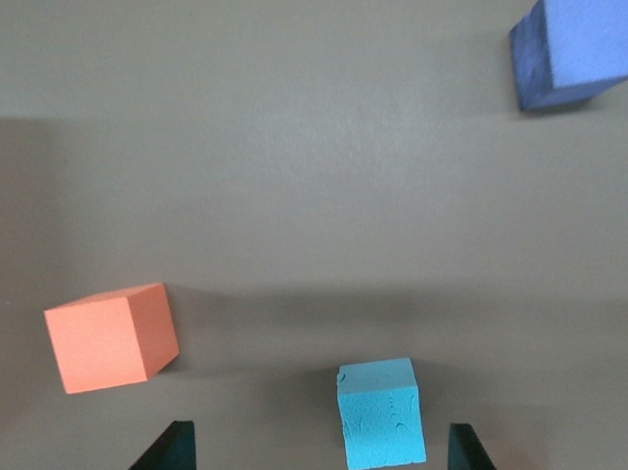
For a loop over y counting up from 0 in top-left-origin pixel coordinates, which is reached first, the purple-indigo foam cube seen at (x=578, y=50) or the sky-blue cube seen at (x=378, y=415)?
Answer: the purple-indigo foam cube
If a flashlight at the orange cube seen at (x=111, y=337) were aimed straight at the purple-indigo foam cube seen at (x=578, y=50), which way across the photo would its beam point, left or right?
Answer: right
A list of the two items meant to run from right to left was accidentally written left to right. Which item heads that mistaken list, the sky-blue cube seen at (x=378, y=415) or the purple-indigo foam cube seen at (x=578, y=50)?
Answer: the sky-blue cube
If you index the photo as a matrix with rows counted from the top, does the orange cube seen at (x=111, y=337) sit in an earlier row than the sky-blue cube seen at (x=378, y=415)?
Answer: yes
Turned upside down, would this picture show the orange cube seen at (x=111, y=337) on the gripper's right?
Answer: yes
